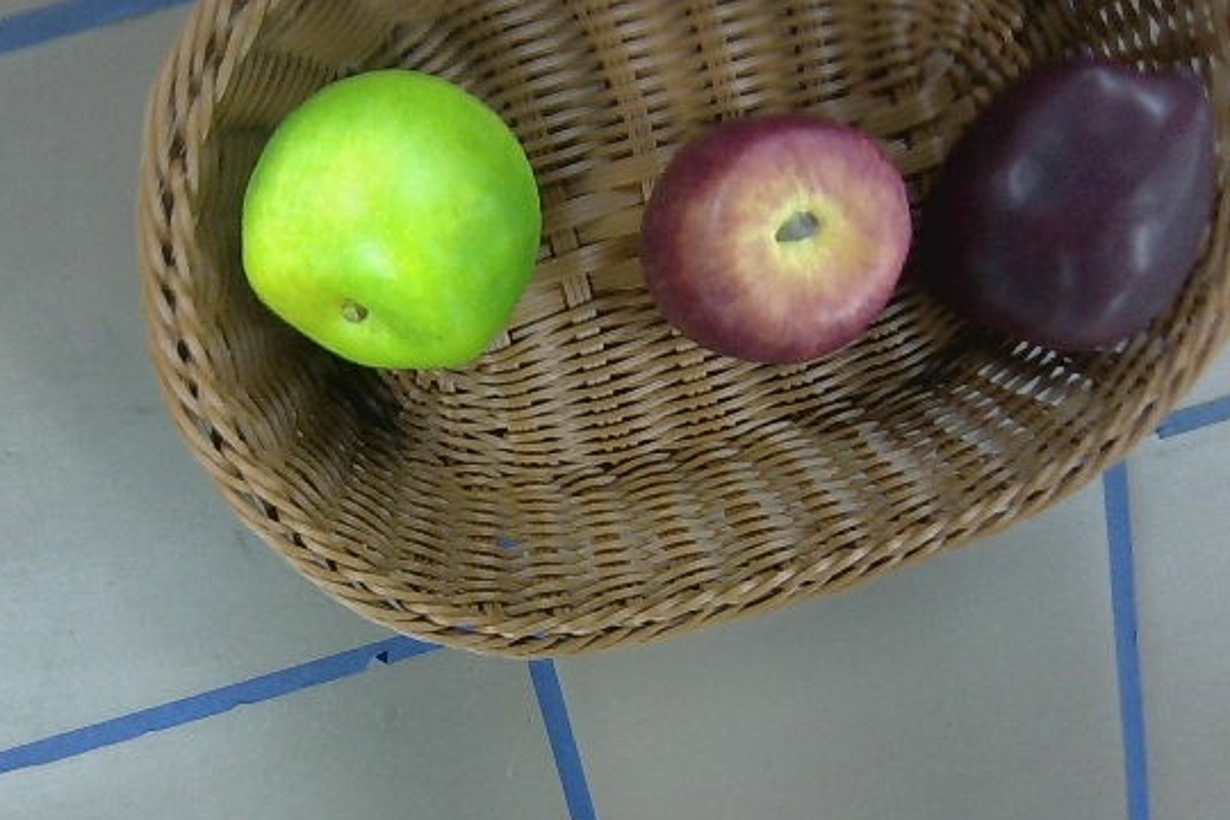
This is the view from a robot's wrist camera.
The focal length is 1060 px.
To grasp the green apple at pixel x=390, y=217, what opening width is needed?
3.0 inches
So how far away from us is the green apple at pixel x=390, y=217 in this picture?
10.4 inches
